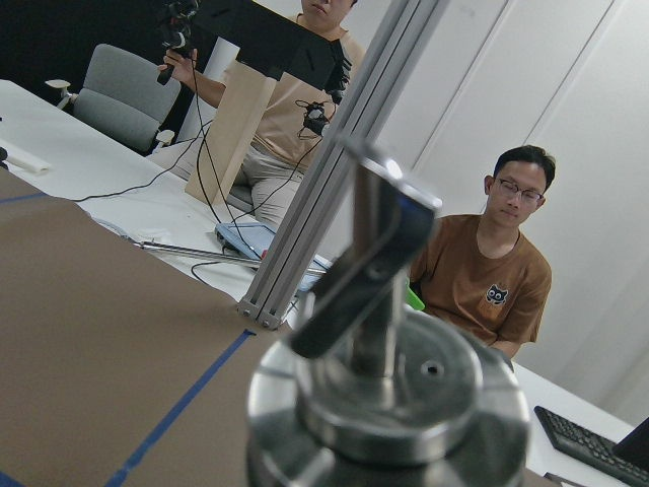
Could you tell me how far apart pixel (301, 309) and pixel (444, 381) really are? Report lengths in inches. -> 2.7 inches
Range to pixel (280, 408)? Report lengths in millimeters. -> 197 millimeters
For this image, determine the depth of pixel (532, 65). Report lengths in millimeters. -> 2287 millimeters
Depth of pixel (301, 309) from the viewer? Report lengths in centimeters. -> 17.1 centimeters
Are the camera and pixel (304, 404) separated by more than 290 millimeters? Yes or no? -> no
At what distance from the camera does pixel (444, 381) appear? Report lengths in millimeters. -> 189 millimeters
